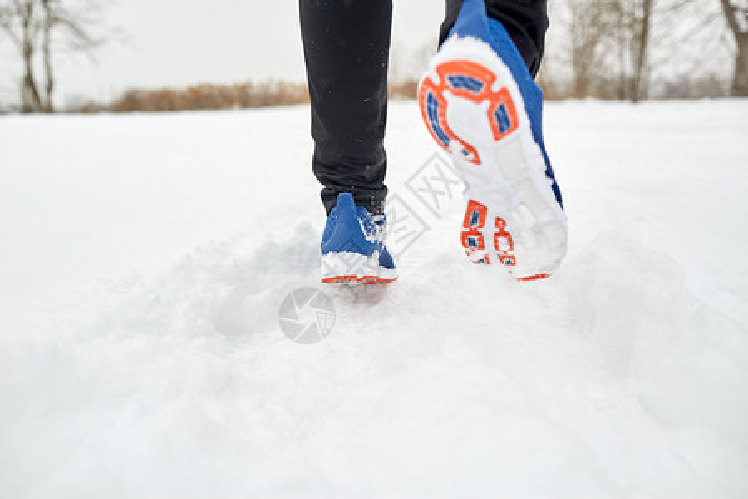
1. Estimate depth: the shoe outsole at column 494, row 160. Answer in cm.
52.6
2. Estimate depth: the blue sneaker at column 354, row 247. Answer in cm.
66.5
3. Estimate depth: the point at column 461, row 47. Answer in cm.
48.6
